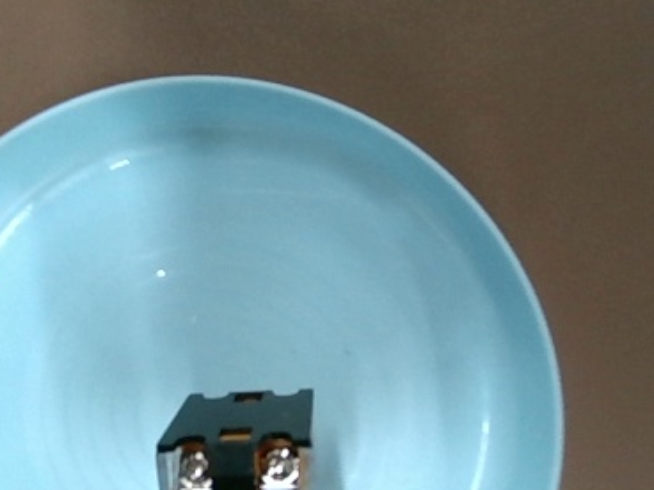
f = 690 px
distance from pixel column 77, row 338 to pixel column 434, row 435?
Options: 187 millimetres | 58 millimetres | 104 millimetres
104 millimetres
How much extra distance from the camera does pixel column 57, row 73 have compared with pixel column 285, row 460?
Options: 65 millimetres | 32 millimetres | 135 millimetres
65 millimetres
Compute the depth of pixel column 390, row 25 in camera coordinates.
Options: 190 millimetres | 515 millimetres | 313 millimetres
190 millimetres
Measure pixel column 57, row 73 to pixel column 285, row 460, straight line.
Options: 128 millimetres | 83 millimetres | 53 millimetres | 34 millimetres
128 millimetres
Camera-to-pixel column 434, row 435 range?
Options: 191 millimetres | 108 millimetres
191 millimetres
